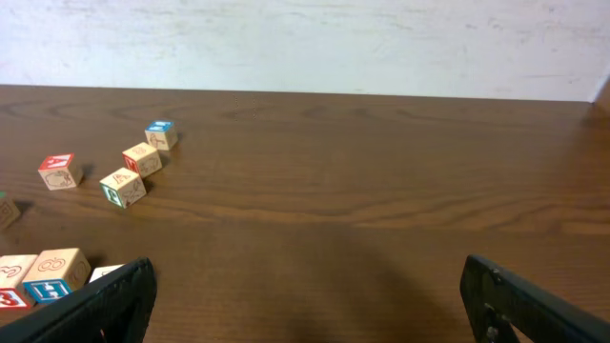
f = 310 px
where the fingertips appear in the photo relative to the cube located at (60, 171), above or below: Below
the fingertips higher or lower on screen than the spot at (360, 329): Higher
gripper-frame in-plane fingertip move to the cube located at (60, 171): Left 27.8 cm / down 7.5 cm
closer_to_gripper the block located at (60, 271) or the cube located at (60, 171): The block
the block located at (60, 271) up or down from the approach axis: Down
